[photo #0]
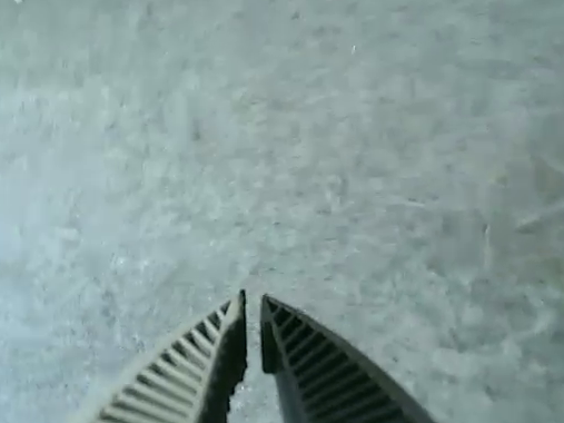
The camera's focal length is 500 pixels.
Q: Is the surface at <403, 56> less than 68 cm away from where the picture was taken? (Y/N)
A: Y
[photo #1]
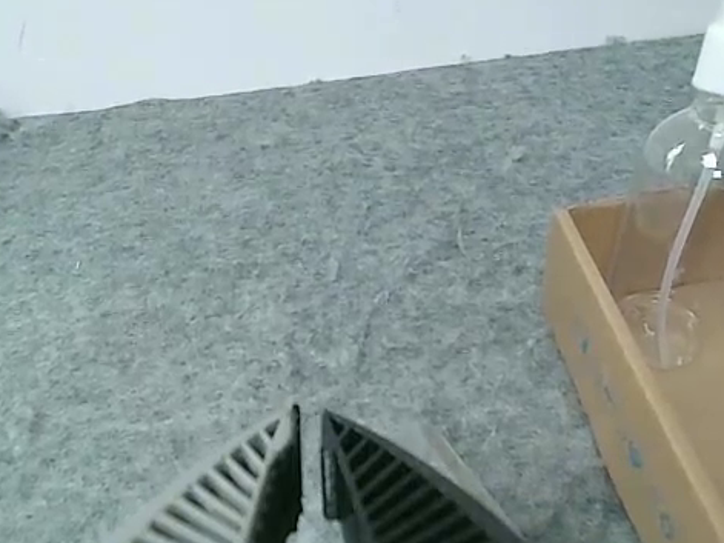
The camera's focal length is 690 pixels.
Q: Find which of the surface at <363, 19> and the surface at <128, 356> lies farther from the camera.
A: surface at <363, 19>
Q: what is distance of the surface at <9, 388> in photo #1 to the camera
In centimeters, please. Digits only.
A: 35
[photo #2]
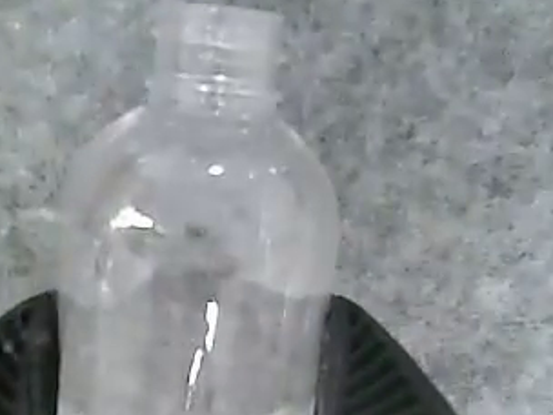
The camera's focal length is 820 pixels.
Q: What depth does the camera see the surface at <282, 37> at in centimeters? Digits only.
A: 14
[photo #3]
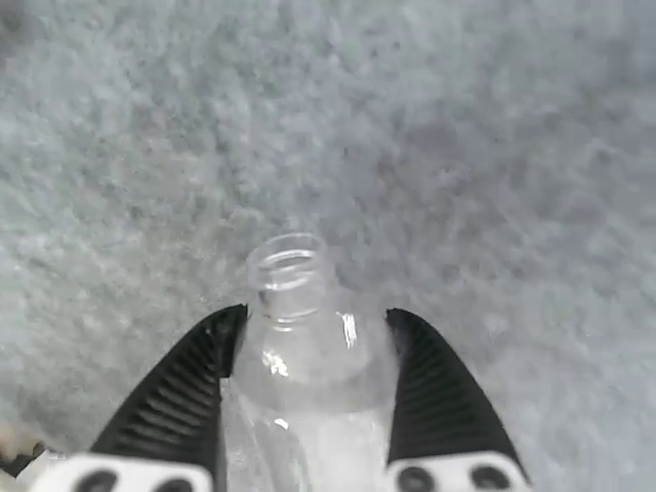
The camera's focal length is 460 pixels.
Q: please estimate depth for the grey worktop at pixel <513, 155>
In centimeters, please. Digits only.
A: 13
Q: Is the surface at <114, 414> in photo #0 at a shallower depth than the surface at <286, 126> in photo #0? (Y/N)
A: Y
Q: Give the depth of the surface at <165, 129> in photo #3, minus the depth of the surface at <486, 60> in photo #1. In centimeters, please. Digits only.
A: -40
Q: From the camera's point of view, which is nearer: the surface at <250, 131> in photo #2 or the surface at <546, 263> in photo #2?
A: surface at <250, 131> in photo #2
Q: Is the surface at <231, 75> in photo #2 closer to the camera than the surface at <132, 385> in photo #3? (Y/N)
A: Y
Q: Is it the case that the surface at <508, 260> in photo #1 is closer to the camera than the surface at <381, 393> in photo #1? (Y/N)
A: N
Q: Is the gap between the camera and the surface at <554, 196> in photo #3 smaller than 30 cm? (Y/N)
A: Y
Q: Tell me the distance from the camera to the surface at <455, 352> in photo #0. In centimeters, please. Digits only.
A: 24
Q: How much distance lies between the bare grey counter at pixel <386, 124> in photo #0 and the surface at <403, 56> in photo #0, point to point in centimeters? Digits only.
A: 4
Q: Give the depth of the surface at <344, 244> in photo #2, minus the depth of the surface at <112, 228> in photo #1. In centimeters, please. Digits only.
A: -29
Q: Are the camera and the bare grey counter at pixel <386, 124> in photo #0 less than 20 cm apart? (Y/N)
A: N
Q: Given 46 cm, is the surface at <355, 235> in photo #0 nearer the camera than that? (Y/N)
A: Y
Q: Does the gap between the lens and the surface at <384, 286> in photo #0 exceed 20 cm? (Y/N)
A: Y
